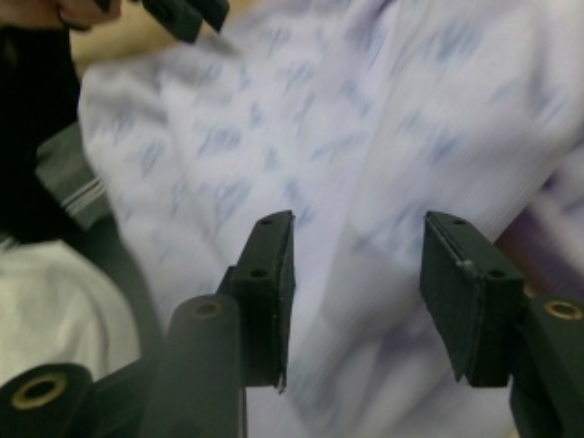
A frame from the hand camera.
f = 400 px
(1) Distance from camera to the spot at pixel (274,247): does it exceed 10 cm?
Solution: no
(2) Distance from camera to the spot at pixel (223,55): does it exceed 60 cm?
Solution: no
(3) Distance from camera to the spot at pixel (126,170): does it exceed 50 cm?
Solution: no
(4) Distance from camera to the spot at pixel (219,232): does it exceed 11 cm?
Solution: yes
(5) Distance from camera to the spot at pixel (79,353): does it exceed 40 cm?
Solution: no
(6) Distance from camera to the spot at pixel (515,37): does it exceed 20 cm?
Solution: no
